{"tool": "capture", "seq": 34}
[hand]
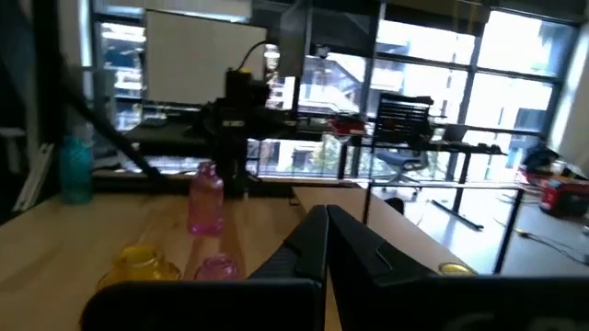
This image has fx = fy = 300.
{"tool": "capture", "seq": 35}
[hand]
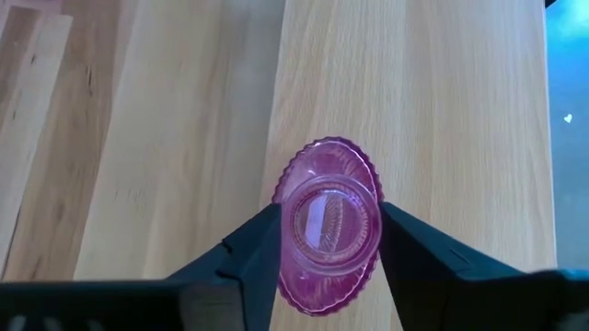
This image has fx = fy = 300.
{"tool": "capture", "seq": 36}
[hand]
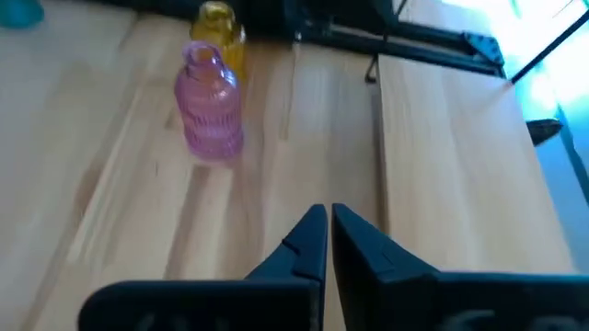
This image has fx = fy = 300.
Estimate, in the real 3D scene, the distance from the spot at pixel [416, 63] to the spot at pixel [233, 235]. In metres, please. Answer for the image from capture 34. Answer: 4.07 meters
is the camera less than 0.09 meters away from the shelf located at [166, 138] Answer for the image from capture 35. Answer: No
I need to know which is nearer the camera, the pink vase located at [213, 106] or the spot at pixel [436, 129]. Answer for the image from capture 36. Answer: The pink vase located at [213, 106]
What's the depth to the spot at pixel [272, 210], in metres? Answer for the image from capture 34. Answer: 0.69 meters
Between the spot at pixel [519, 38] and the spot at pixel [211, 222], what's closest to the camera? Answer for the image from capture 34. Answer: The spot at pixel [211, 222]
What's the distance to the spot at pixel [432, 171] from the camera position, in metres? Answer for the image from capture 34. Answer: 3.93 meters
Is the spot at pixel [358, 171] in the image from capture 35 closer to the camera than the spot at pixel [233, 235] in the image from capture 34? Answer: Yes
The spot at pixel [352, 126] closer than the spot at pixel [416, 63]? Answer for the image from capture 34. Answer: Yes
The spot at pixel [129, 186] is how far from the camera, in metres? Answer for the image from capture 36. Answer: 0.31 meters
